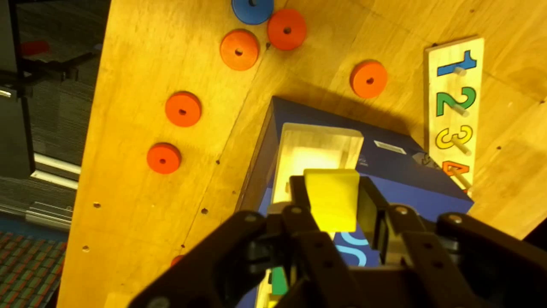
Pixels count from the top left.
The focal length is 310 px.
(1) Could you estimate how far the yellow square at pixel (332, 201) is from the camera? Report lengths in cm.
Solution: Approximately 16.3 centimeters.
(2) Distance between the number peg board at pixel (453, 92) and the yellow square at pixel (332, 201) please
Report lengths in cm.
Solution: Approximately 25.0 centimeters.
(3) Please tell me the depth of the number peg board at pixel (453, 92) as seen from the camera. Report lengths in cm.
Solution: Approximately 33.3 centimeters.
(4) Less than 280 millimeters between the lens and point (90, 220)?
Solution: Nope.
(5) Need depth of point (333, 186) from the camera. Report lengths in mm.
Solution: Approximately 162 millimeters.
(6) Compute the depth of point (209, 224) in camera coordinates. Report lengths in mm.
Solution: Approximately 422 millimeters.
